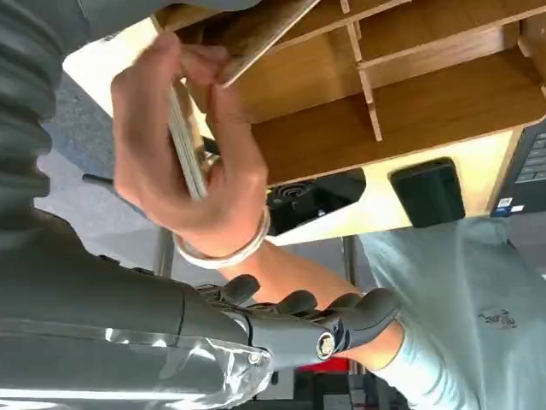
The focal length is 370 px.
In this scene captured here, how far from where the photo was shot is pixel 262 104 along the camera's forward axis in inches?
11.03

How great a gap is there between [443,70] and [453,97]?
0.084 ft

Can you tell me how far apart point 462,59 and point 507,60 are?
1.05 inches

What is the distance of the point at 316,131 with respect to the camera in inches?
10.44

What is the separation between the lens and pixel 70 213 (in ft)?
6.94

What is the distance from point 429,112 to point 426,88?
0.02 m

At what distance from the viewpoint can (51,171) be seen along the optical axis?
1785 millimetres

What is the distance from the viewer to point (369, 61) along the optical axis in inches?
8.12

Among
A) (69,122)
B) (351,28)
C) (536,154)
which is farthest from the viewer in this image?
(69,122)

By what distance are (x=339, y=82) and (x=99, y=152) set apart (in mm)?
1623

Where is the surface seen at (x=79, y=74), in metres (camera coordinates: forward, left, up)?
(0.349, 0.176, 0.119)

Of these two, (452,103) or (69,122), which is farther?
(69,122)

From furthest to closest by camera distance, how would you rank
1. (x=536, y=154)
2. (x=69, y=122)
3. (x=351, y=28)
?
(x=69, y=122), (x=536, y=154), (x=351, y=28)

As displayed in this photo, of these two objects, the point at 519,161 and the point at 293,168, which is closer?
the point at 293,168

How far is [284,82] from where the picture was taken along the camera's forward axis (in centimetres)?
26.4

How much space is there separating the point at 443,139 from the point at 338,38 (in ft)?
0.31

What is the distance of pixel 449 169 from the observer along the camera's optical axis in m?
0.46

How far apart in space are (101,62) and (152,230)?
203.5 cm

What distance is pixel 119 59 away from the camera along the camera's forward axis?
33.3cm

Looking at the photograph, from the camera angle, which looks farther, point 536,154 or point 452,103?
point 536,154

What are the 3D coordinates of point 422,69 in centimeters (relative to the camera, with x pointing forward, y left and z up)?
(24.6, -10.3, 9.3)

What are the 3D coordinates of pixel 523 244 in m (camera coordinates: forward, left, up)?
(2.405, -1.715, -0.272)

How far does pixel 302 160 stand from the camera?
0.26 meters
